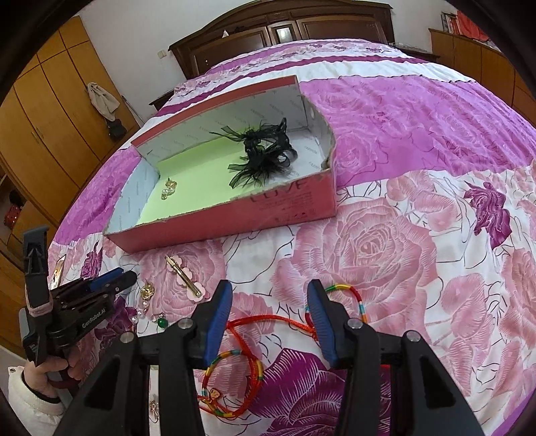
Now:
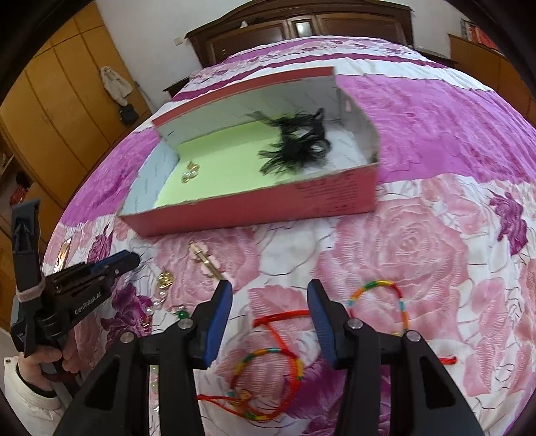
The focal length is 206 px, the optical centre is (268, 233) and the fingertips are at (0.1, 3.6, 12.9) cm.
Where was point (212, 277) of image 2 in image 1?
[186, 287]
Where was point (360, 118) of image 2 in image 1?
[322, 124]
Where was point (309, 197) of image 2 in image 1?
[267, 208]
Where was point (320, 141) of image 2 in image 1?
[286, 150]
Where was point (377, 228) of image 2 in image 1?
[337, 233]
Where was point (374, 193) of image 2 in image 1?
[334, 198]
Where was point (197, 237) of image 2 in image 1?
[173, 251]
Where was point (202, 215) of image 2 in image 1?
[179, 230]
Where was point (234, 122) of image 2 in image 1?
[207, 137]
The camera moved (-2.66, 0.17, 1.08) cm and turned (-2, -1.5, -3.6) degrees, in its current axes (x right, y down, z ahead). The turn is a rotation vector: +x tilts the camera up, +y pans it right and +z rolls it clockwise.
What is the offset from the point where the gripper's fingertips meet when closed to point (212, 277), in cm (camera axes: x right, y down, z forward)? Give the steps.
In image 1: (186, 287)
Lens distortion: too large to triangulate
Depth by eye ~ 16.8 cm
Right of the camera ~ -4.8 cm
Down from the camera ~ 3.8 cm
Offset = (right, down, depth) - fingertips = (-4.8, 3.8, 16.8) - (0.1, 3.6, 12.9) = (-4.9, 0.2, 3.9) cm
Between the fingers? no
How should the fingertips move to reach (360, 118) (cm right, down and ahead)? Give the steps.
In image 1: (322, 124)
Lens distortion: too large to triangulate
Depth by eye ~ 17.4 cm
Right of the camera ~ 9.5 cm
Down from the camera ~ -11.9 cm
Offset = (right, down, depth) - fingertips = (9.5, -11.9, 17.4) - (0.1, 3.6, 12.9) = (9.4, -15.5, 4.5) cm
Between the fingers? no
